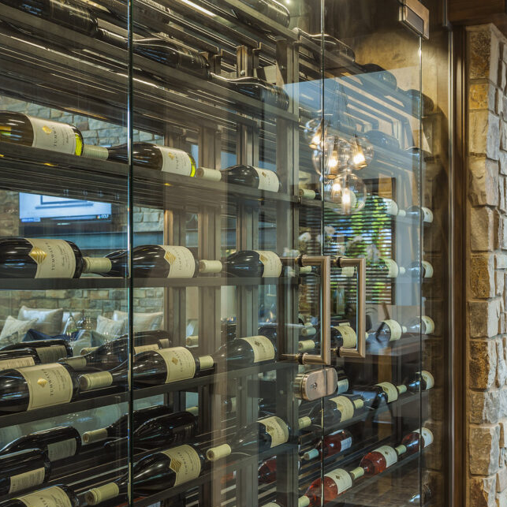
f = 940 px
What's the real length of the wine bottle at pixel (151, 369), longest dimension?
0.30m.
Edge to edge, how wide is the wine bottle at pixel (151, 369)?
0.07m.
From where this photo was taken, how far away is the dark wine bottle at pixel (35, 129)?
1.96m.
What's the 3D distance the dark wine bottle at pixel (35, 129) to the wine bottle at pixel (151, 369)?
0.56m.
